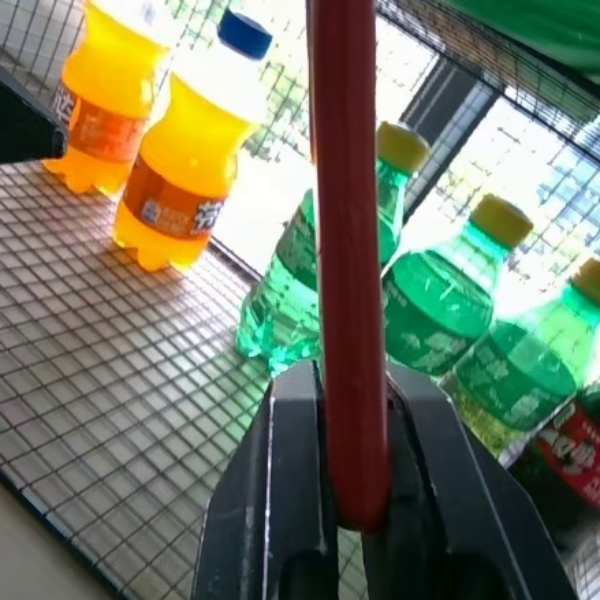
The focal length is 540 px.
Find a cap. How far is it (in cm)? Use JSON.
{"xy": [239, 30], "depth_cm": 30.2}
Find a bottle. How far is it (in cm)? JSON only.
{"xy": [185, 171], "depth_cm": 32.8}
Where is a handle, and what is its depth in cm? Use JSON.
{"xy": [349, 81], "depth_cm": 5.7}
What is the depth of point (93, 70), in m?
0.347
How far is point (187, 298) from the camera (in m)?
0.358
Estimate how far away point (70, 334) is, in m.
0.268
